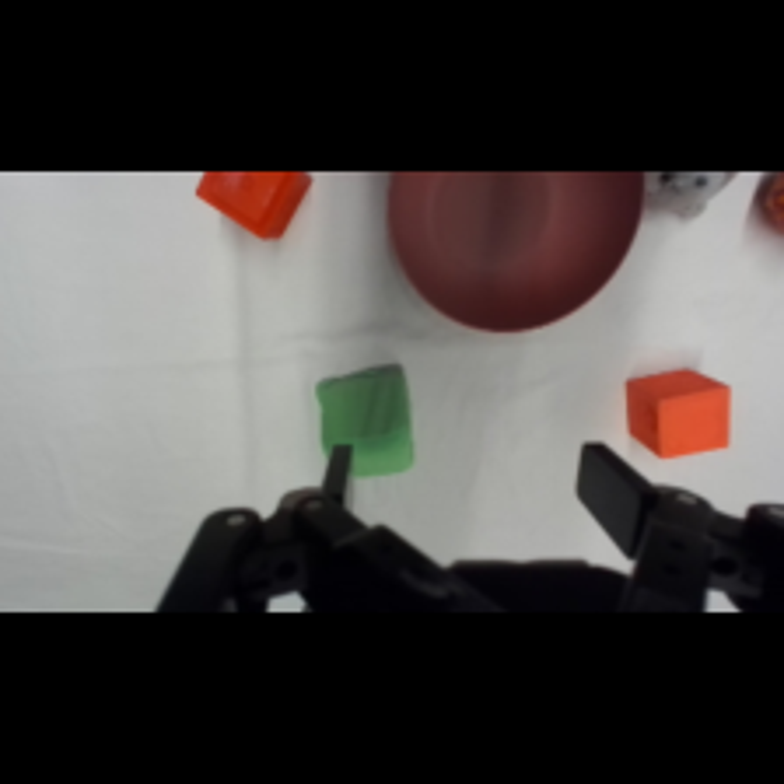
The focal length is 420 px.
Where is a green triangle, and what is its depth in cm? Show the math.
Pixel: (365, 421)
Edge pixels: (359, 372), (373, 473)
Span in pixels = sqrt((373 - 359)^2 + (473 - 372)^2) = 102 px
Actual span: about 9.2 cm
Distance = focal length * actual span / span in pixels = 420 * 9.2 / 102 = 37.9 cm
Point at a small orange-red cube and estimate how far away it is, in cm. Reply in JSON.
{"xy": [677, 411], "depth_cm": 34.3}
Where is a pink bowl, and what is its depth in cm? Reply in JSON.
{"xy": [512, 246], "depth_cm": 34.9}
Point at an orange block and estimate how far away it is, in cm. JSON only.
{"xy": [257, 197], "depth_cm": 29.7}
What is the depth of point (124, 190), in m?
0.34
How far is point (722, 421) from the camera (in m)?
0.34
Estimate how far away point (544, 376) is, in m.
0.39
